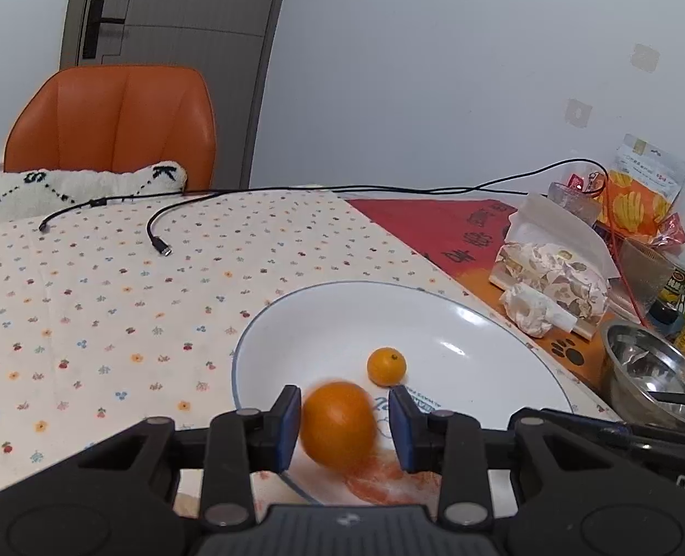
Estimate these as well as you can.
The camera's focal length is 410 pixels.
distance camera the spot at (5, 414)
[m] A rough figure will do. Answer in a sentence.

Measured from the camera, the spot at (5, 414) is 0.17m away.

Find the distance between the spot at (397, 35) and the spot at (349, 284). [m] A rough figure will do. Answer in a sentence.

The straight-line distance between the spot at (397, 35) and the spot at (349, 284) is 1.05m.

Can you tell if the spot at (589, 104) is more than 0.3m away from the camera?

Yes.

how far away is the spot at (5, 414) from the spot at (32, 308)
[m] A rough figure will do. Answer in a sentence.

From the spot at (32, 308) to the spot at (5, 414) it is 0.11m.

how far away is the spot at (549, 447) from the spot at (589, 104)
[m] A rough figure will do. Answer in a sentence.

From the spot at (589, 104) to the spot at (549, 447) it is 0.85m.

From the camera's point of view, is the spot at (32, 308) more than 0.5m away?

No.

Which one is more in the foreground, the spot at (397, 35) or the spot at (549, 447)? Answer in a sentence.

Looking at the spot at (397, 35) and the spot at (549, 447), what sits nearer the lens is the spot at (549, 447).

